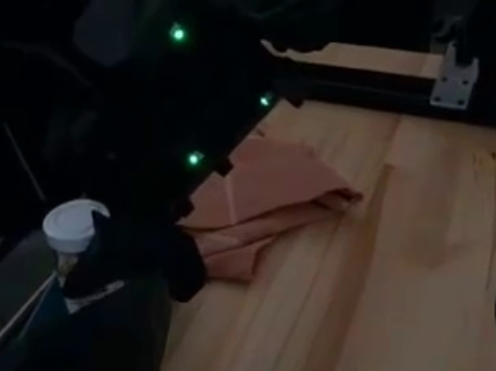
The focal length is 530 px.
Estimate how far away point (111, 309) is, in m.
0.084
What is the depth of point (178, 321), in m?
0.502
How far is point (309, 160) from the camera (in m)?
0.609
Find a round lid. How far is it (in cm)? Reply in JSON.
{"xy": [67, 220], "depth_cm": 36.4}
